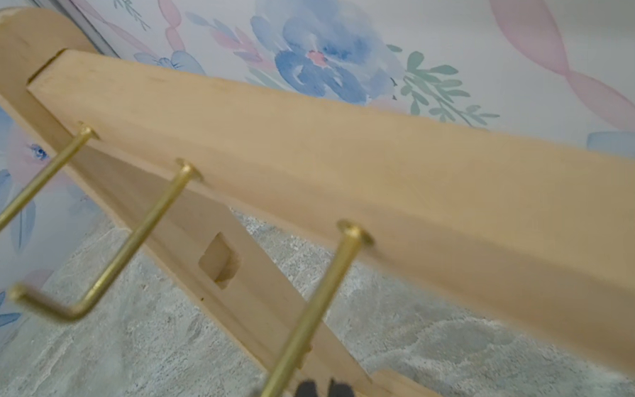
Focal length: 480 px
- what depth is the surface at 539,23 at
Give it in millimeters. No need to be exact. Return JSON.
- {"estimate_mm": 296}
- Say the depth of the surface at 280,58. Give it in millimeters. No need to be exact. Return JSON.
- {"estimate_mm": 477}
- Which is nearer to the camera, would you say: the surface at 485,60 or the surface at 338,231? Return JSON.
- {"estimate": "surface at 338,231"}
